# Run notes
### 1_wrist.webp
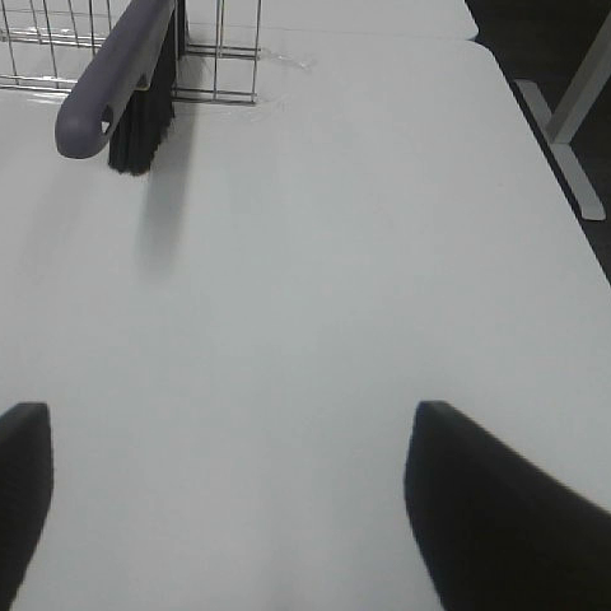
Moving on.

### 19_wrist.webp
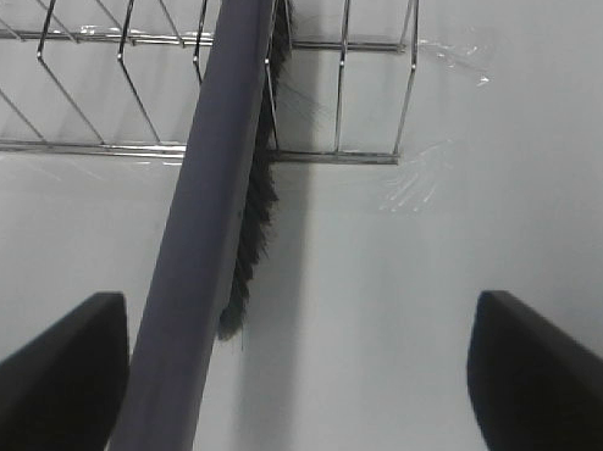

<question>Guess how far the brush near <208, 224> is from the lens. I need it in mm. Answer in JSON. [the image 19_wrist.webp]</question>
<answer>{"estimate_mm": 252}</answer>
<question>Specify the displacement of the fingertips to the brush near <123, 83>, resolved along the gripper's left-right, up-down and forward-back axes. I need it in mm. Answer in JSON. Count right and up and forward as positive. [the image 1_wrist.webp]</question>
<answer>{"right_mm": -59, "up_mm": 47, "forward_mm": 307}</answer>
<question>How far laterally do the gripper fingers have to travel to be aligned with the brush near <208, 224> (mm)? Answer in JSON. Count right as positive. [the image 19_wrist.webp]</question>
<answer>{"right_mm": -35}</answer>
